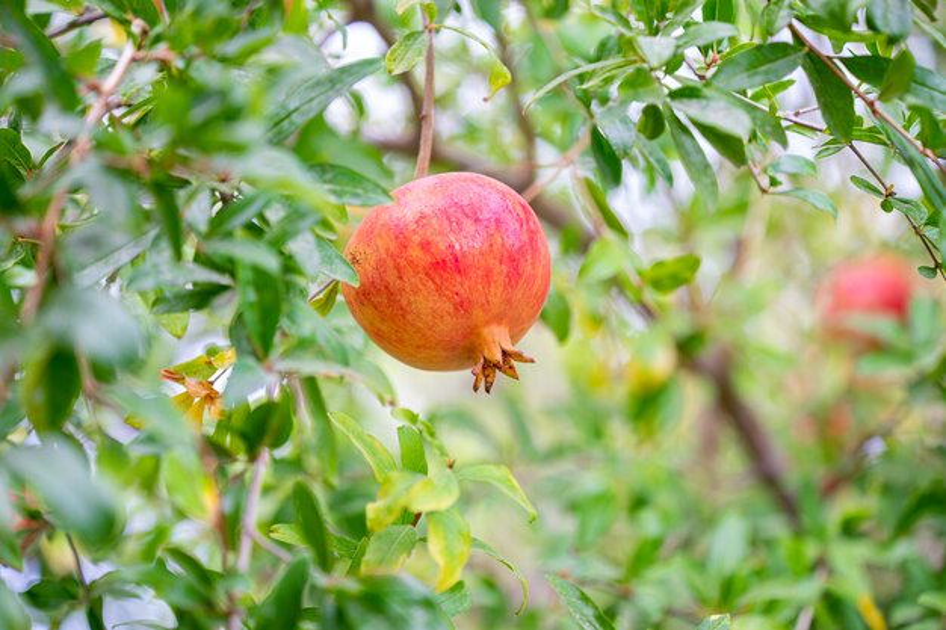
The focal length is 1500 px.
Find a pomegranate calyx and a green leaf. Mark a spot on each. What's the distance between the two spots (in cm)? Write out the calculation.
Pomegranate calyx: pixel (497, 366), depth ≈ 63.7 cm
Green leaf: pixel (316, 95), depth ≈ 58.3 cm
Difference in the image plane ≈ 12.9 cm
Depth difference = 63.7 - 58.3 = 5.4 cm
Distance = √(difference in the image plane² + depth difference²) = √(12.9² + 5.4²) = 14.0 cm
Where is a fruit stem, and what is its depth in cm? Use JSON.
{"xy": [426, 105], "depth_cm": 68.0}
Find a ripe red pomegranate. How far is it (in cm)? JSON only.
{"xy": [451, 275], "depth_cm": 61.2}
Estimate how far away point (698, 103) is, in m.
0.60
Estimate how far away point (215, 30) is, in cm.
52.8
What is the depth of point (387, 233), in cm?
61.9
